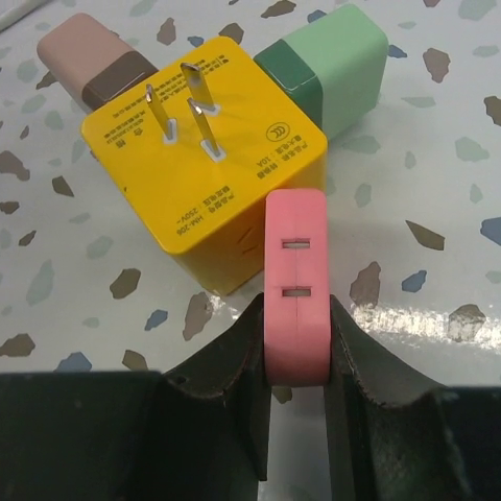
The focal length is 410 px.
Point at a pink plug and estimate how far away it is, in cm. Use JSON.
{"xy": [296, 223], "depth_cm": 11.3}
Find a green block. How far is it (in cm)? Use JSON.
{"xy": [340, 49], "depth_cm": 14.2}
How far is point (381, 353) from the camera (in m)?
0.091
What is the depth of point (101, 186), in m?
0.206
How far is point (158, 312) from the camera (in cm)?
17.8
